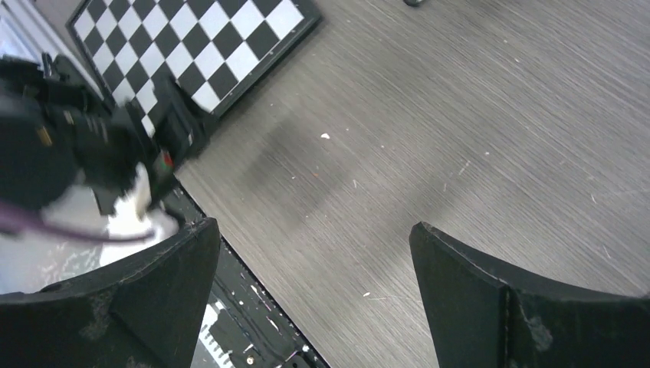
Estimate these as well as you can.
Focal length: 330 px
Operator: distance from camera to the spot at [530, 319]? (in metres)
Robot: 0.066 metres.
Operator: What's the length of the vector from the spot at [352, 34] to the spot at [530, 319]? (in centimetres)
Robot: 36.4 centimetres.
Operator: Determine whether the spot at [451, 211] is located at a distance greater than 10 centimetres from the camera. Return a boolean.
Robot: True
